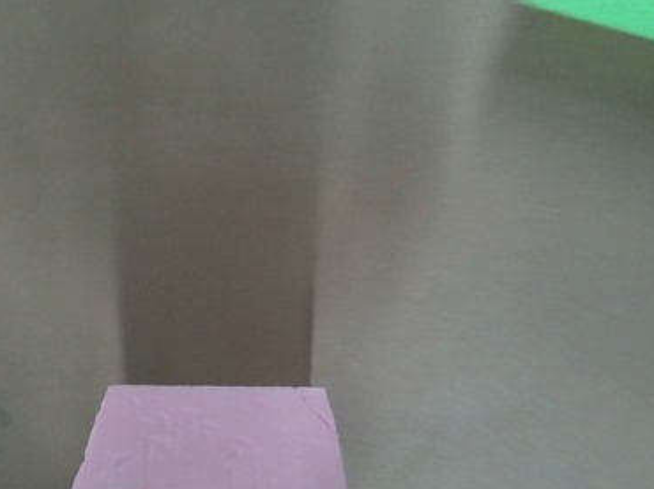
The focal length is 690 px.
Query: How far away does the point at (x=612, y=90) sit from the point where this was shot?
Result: Around 0.202 m.
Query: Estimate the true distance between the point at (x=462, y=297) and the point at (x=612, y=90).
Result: Around 0.070 m.
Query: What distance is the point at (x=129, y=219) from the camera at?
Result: Around 0.214 m.
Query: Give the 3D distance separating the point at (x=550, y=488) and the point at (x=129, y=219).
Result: Around 0.161 m.
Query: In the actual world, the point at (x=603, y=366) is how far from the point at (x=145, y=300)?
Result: Around 0.145 m.
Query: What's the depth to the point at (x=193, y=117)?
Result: Around 0.207 m.
